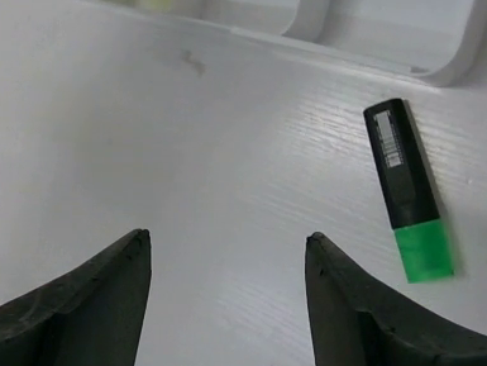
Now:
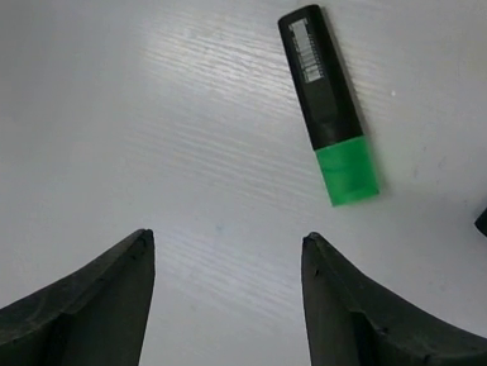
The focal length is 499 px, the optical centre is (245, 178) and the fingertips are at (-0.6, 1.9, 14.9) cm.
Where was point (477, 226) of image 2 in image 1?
out of view
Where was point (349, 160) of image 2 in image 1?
[425, 241]
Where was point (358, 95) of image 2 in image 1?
[437, 181]
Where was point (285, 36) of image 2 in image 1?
[369, 124]
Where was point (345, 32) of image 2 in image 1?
[426, 123]
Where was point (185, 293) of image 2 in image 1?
[265, 350]
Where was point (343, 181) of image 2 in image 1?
[419, 260]
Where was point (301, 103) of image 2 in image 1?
[382, 185]
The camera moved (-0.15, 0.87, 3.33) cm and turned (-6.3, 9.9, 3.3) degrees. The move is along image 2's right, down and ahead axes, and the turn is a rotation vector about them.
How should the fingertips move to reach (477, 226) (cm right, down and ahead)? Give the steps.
Same point in image 1: out of view, so can't triangulate
Estimated depth: about 24.1 cm
Right of the camera = (x - centre x) * depth / focal length = (477 - 245) * 24.1 / 499 = 11.2 cm
Down from the camera = (y - centre y) * depth / focal length = (226 - 178) * 24.1 / 499 = 2.3 cm
From the fingertips = (right, down, depth) - fingertips = (11.2, 2.3, 24.1) - (-0.6, 1.9, 14.9) = (11.8, 0.4, 9.2) cm
Between the fingers? no
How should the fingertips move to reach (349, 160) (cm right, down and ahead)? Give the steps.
Same point in image 1: (425, 241)
Lens distortion: small
With the camera's turn undone = (425, 241) rotated by (6.3, -9.9, -3.3) degrees = (333, 177)
Parallax in y = 177 - 160 = 17 px
Pixels from centre = 177 - 178 = -1 px
Depth = (focal length * move down - pixels from centre * move ahead) / parallax = (499 * 0.87 - (-1) * 3.33) / 17 = (434.13 - (-3.33)) / 17 = 437.46 / 17 = 25.7 cm
Right of the camera = (x - centre x) * depth / focal length = (349 - 245) * 25.7 / 499 = 5.4 cm
Down from the camera = (y - centre y) * depth / focal length = (160 - 178) * 25.7 / 499 = -0.9 cm
From the fingertips = (right, down, depth) - fingertips = (5.4, -0.9, 25.7) - (-0.6, 1.9, 14.9) = (6.0, -2.8, 10.8) cm
Between the fingers? no
